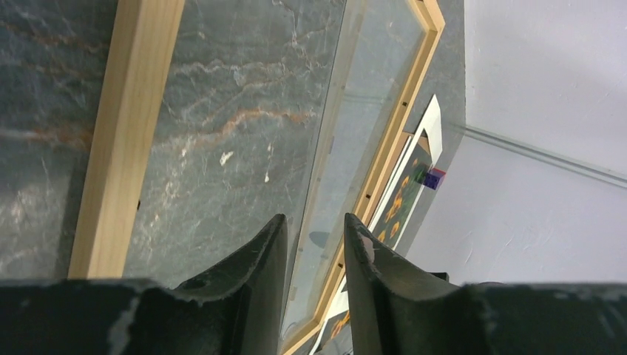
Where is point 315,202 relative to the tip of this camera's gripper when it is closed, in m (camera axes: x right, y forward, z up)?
(-0.001, 0.168, -0.005)

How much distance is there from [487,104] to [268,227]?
2.767 feet

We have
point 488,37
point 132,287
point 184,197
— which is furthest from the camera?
point 488,37

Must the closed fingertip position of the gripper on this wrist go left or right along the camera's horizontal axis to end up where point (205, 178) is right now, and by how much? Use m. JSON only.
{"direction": "left", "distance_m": 0.064}

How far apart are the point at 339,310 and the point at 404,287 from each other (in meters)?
0.551

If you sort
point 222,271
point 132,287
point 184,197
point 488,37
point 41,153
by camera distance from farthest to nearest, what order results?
point 488,37 > point 184,197 > point 41,153 > point 222,271 > point 132,287

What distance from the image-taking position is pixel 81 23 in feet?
0.357

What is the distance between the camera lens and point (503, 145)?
976 mm

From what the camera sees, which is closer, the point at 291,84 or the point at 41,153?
the point at 41,153

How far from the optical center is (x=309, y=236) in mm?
337

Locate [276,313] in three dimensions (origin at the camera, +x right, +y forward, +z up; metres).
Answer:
(-0.014, 0.106, -0.045)

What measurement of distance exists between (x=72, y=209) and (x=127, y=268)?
4.8cm

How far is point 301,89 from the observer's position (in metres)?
0.224

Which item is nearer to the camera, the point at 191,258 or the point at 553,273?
the point at 191,258

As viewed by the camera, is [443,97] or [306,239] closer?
[306,239]

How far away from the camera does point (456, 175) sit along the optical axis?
1.025m

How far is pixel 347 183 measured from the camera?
1.190ft

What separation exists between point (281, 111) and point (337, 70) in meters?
0.067

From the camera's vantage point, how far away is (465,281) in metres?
0.966

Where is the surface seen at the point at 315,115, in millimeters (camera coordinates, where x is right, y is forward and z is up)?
(-3, 253, 50)

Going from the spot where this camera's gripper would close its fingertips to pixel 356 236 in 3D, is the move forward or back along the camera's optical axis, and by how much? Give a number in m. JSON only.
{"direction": "back", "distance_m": 0.041}

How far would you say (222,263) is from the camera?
88 millimetres

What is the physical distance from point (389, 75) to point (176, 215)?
25.7cm

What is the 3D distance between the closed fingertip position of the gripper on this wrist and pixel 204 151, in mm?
75

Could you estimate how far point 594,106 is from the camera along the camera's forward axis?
606mm

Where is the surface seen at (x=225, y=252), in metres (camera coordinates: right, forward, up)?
(-0.067, 0.229, -0.053)

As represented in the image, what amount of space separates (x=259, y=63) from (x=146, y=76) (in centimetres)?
7.3
